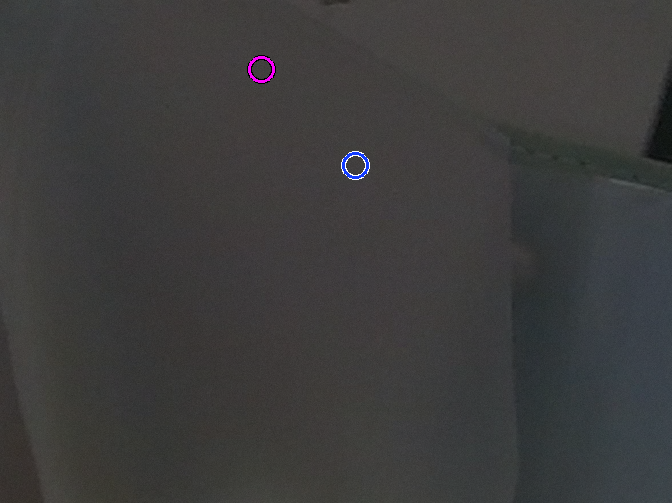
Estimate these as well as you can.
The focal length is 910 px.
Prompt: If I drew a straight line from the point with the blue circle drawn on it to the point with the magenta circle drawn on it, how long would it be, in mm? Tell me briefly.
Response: My estimate is 14 mm.

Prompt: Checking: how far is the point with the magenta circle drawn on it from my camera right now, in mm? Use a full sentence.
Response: The point with the magenta circle drawn on it sits about 92 mm away.

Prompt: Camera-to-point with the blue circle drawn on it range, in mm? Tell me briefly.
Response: Roughly 94 mm.

